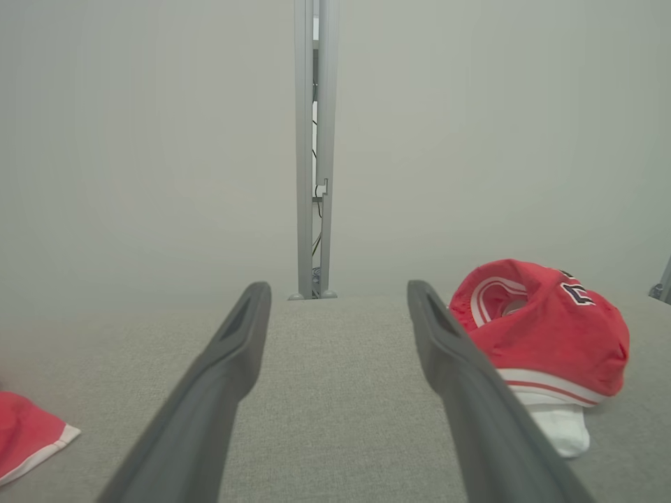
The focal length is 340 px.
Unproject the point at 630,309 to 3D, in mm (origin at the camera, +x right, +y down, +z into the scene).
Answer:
(453, 88, 495)

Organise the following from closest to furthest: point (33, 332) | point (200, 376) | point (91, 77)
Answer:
point (200, 376) < point (33, 332) < point (91, 77)

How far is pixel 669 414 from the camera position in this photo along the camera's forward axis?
285 millimetres

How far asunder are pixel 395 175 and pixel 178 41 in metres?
0.462

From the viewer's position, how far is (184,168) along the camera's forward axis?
664mm

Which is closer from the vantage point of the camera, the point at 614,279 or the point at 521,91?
the point at 521,91

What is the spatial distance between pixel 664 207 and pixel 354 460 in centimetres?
106.3

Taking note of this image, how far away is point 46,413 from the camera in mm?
270

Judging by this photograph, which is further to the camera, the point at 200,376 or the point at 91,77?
the point at 91,77

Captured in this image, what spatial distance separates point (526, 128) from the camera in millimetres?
731

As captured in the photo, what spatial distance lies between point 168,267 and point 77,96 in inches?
13.43

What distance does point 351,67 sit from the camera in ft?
2.155

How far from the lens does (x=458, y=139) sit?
0.723 m

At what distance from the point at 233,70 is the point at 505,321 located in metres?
0.607

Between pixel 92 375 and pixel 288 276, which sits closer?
pixel 92 375

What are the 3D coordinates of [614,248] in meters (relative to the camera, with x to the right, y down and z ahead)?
(0.731, -0.009, 0.858)

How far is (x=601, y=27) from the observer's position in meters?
0.677

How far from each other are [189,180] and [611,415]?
71.2 cm

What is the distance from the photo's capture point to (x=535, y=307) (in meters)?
0.271

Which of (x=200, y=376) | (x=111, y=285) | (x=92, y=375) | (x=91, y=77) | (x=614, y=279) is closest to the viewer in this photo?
(x=200, y=376)

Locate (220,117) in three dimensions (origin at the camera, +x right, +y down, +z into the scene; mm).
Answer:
(-209, -248, 644)

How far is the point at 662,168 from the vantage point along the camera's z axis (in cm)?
79.7

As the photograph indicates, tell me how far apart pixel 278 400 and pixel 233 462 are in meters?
0.064
